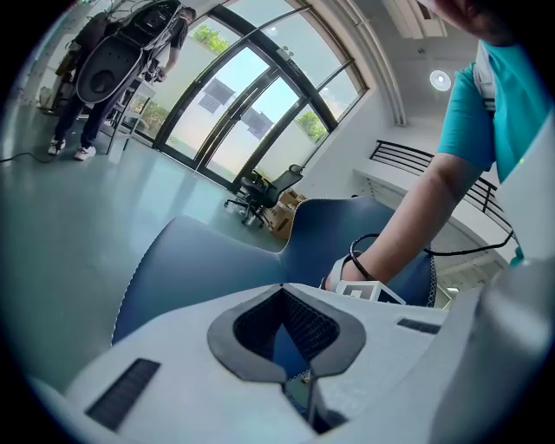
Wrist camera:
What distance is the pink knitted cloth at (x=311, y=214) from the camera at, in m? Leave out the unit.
Not visible
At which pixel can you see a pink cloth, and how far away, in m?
Not in frame
